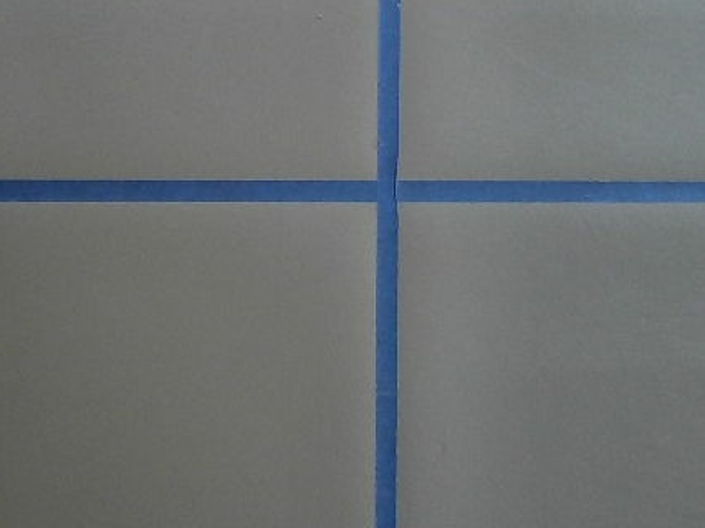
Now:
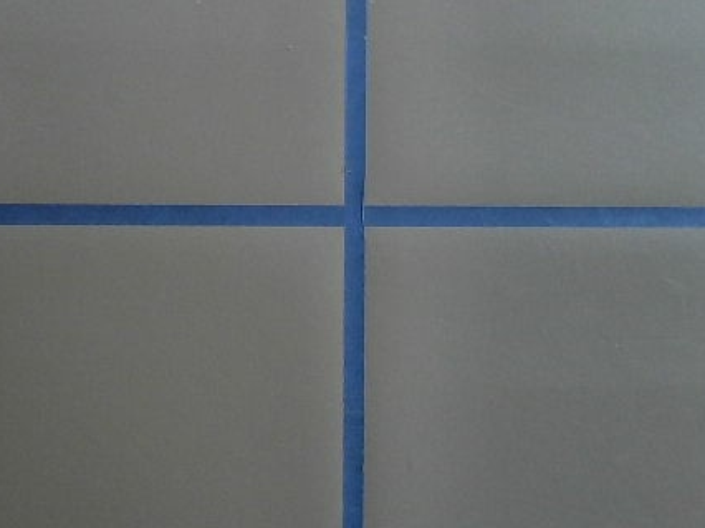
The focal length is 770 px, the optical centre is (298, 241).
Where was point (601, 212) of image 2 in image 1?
[643, 187]
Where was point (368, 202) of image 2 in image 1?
[401, 177]
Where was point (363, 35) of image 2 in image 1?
[396, 3]
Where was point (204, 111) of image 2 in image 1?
[231, 83]
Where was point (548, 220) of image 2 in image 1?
[588, 196]
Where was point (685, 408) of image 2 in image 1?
out of view
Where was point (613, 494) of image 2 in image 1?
[652, 477]
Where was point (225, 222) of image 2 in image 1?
[254, 198]
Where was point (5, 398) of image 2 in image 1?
[28, 379]
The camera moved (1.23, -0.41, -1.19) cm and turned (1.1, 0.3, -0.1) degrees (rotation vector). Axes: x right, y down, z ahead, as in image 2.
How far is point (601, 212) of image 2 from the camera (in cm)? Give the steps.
In image 1: (643, 187)
Lens distortion: small
Corrected for the turn = (643, 187) rotated by (-1.1, -0.3, 0.1) degrees = (638, 203)
Parallax in x = 638 - 601 = 37 px
Pixels from centre = 638 - 298 = 340 px
Depth = (focal length * move right - pixels from centre * move ahead) / parallax = (770 * 1.23 - 340 * (-1.19)) / 37 = (947.1 - (-404.6)) / 37 = 1351.7 / 37 = 36.5 cm
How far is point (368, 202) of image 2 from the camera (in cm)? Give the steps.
In image 1: (401, 177)
Lens distortion: small
Corrected for the turn = (401, 177) rotated by (-1.1, -0.3, 0.1) degrees = (397, 192)
Parallax in x = 397 - 368 = 29 px
Pixels from centre = 397 - 298 = 99 px
Depth = (focal length * move right - pixels from centre * move ahead) / parallax = (770 * 1.23 - 99 * (-1.19)) / 29 = (947.1 - (-117.81)) / 29 = 1064.91 / 29 = 36.7 cm
